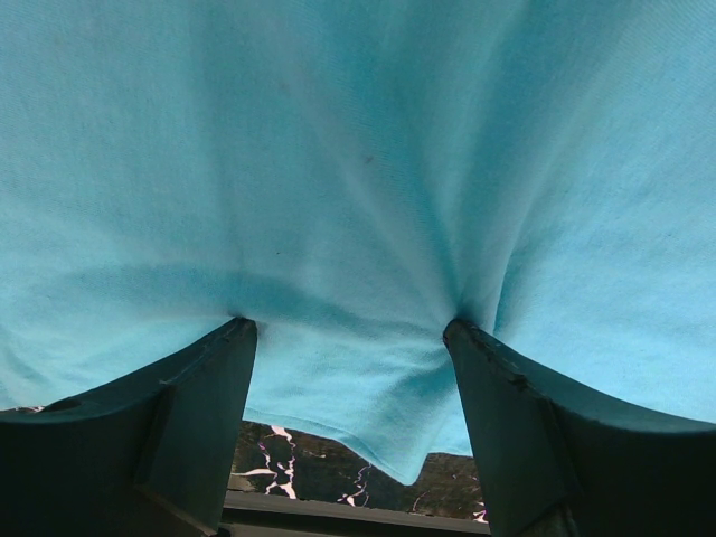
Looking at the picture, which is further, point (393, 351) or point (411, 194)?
point (393, 351)

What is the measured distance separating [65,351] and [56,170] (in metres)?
0.076

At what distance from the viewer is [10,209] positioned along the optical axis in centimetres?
12.4

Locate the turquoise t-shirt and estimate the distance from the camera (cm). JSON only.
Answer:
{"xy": [358, 168], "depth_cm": 11.4}

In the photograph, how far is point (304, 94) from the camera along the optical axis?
0.103 meters

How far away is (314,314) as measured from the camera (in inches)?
5.63

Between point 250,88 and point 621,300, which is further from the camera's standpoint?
point 621,300

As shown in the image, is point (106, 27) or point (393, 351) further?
point (393, 351)

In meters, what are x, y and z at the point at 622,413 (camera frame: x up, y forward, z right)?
(-0.023, 0.072, 0.044)

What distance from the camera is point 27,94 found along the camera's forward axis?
0.104 metres

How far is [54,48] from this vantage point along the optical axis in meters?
0.097

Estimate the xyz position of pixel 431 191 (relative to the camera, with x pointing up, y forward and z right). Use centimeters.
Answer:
(2.2, 11.9, 1.9)

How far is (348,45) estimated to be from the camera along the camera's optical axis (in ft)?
0.314

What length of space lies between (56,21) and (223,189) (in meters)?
0.050

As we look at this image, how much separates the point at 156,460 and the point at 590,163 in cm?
12.0

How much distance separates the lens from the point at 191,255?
13.4cm

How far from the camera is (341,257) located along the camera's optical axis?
13.2 centimetres

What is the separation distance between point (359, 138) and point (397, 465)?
154 millimetres
